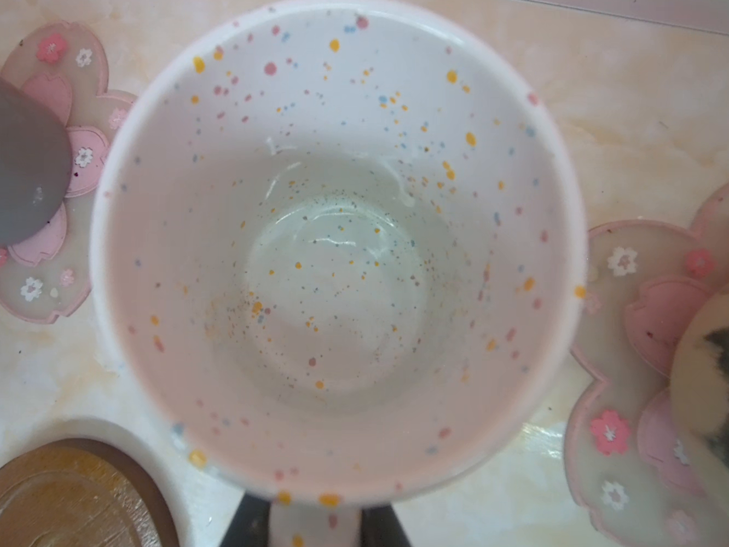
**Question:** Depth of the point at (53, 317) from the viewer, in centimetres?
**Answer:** It's 17 centimetres away.

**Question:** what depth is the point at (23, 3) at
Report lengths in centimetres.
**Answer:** It's roughly 18 centimetres from the lens.

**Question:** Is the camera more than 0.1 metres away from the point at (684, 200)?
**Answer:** Yes

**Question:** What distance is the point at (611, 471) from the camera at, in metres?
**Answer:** Close to 0.16 metres.

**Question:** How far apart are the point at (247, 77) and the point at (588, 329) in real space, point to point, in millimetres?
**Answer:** About 159 millimetres.

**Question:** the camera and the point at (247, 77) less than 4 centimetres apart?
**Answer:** No

